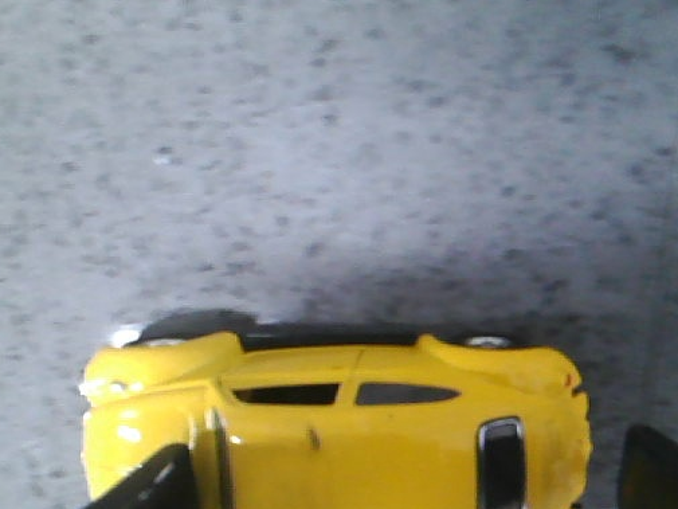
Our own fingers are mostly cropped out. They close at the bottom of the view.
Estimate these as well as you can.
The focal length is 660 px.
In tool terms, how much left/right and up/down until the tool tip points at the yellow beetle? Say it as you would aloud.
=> left six millimetres, up seven millimetres
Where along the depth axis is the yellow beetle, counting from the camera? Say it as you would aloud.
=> one hundred eleven millimetres
